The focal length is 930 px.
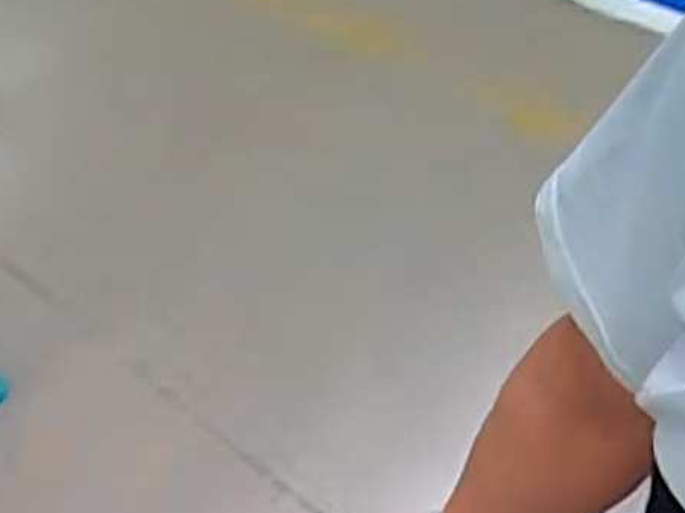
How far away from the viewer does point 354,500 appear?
5.266 feet

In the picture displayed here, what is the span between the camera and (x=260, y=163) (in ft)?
6.750

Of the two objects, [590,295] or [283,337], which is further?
[283,337]

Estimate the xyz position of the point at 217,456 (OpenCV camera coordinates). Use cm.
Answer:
(-21.6, 34.0, 161.8)

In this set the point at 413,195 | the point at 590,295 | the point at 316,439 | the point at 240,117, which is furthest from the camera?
the point at 413,195

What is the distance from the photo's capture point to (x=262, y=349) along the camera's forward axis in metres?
1.807

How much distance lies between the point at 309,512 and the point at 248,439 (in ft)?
0.559

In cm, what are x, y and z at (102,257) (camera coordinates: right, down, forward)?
(-54.5, 0.0, 209.0)

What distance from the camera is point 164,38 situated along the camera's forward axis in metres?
1.899

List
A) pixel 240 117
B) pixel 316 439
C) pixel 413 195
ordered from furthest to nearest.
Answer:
pixel 413 195 → pixel 240 117 → pixel 316 439

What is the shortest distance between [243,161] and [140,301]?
415 mm

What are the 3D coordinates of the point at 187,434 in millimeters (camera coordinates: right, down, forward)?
(-271, 307, 1632)

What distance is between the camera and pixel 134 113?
6.286 feet

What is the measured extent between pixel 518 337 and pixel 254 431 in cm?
54.4

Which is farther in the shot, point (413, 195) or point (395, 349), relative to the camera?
point (413, 195)

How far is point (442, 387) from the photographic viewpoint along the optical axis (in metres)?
1.756

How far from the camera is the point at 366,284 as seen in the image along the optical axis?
1871 mm

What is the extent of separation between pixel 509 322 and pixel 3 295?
102.0 cm

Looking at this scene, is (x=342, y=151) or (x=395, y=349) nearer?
(x=395, y=349)

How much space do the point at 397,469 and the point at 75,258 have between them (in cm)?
89.3

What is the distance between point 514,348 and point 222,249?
0.696 meters

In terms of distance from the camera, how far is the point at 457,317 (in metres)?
1.807

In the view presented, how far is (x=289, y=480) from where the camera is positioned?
5.318 ft
